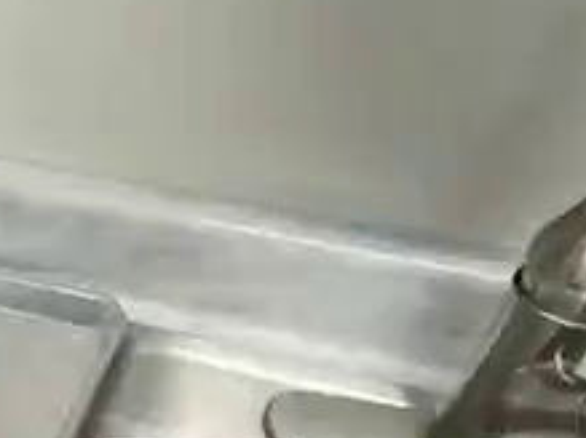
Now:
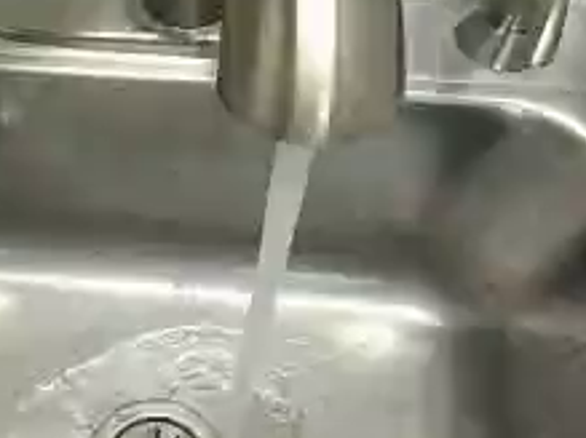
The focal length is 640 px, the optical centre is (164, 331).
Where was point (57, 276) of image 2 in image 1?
out of view
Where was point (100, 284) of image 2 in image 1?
out of view
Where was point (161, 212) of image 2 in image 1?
out of view
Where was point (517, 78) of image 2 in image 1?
out of view
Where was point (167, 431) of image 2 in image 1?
out of view
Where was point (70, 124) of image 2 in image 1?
out of view
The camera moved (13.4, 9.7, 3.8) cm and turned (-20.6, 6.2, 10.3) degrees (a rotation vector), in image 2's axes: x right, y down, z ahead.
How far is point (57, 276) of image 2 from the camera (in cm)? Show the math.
Same point in image 1: out of view, so can't triangulate
Depth ~ 55.1 cm
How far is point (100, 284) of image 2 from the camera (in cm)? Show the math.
Same point in image 1: out of view, so can't triangulate
Depth ~ 55.1 cm
